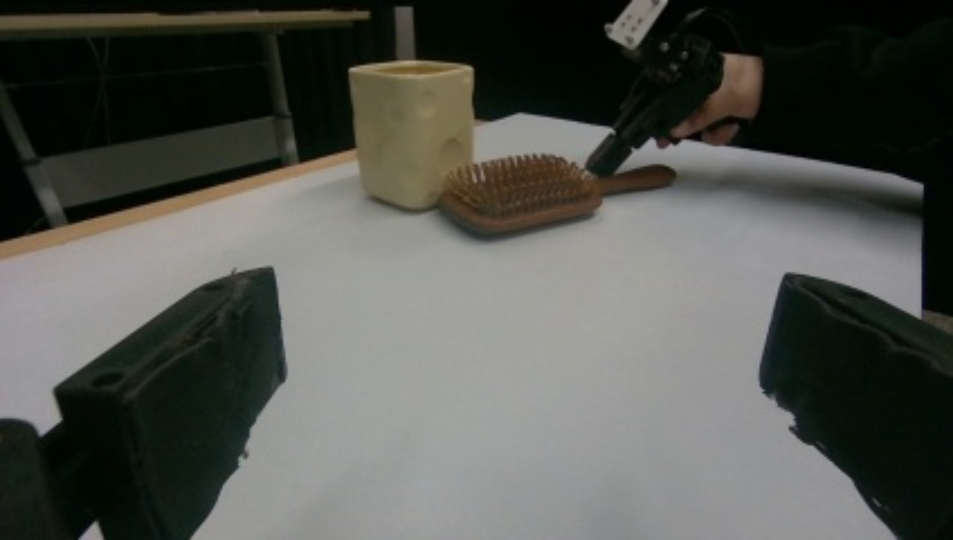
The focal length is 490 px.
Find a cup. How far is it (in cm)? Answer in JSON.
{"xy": [412, 95], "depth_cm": 36.1}
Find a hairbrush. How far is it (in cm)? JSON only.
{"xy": [511, 194], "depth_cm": 36.7}
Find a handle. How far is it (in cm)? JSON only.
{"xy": [650, 176], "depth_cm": 46.6}
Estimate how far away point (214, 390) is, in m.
0.072
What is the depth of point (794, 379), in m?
0.081
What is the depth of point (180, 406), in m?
0.064
